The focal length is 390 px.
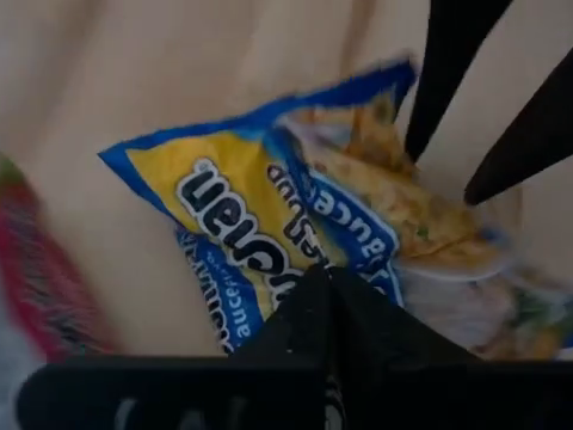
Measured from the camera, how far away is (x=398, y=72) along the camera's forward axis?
13.3cm

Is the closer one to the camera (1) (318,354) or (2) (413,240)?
(1) (318,354)

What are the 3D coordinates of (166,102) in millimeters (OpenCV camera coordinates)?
(-54, -50, 175)

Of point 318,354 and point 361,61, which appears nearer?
point 318,354

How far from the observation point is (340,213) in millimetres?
111

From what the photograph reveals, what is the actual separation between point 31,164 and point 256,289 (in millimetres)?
113

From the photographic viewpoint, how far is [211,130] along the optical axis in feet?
0.405

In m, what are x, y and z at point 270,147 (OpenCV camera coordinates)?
(-0.005, -0.020, 0.117)

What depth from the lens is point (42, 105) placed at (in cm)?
17.1

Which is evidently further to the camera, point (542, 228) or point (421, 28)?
point (421, 28)

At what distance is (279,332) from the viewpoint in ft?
0.218

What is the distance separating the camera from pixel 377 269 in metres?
0.108

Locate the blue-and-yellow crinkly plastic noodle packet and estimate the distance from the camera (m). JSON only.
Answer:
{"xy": [319, 227], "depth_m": 0.112}

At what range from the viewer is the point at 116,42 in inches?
7.34

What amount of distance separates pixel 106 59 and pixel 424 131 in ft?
0.482

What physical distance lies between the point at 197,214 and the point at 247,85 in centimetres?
8.6

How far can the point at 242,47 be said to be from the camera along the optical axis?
189mm

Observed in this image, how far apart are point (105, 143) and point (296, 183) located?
96 mm
